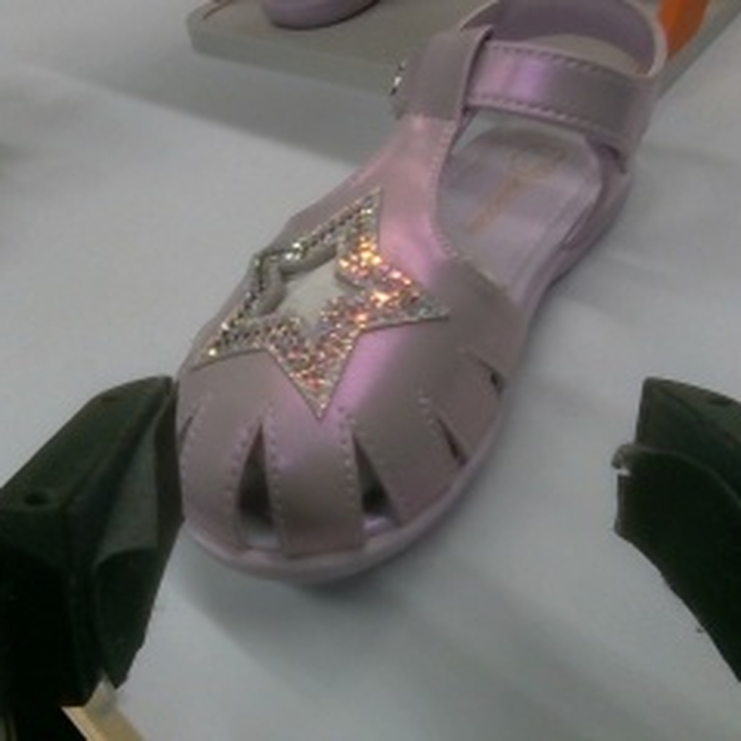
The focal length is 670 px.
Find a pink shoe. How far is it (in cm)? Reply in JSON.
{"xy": [350, 372], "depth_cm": 12.3}
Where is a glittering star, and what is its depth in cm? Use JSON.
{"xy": [378, 301], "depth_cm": 12.9}
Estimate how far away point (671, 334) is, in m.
0.175
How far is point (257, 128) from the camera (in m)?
0.283
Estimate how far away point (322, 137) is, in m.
0.270
